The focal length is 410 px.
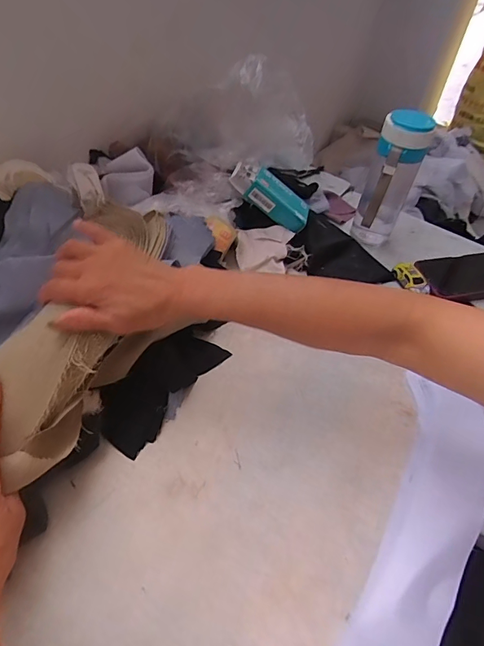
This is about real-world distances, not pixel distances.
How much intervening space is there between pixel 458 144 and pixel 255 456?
1.501 m

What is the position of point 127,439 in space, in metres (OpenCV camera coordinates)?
(-0.112, 0.114, 0.405)

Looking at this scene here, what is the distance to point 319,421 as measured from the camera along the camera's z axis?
17.62 inches

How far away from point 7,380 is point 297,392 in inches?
11.38

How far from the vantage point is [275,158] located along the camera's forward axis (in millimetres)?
637

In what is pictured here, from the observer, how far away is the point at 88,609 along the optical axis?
0.322m

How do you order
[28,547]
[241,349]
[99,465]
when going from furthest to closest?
[241,349] > [99,465] > [28,547]

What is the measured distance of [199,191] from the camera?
1.938 ft

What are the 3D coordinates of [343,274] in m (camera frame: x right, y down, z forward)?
(0.144, -0.070, 0.589)

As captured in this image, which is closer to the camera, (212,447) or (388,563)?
(388,563)

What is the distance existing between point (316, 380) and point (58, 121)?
57.1 centimetres

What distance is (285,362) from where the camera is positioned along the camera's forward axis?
0.493 metres

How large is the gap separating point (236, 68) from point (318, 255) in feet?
0.888

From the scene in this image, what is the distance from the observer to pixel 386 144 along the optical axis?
0.533 m

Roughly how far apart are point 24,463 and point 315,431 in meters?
0.273

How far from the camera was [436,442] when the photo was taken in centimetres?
40.9

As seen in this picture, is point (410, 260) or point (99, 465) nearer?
point (99, 465)

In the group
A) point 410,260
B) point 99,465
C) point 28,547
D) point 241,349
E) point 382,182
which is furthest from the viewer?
point 410,260

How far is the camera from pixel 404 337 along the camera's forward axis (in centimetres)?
33.9

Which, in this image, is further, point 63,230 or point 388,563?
point 63,230

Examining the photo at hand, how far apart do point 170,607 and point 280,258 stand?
42.9cm

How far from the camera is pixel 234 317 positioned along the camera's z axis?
38.3 cm

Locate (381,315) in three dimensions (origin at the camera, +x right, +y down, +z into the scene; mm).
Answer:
(116, -6, 344)
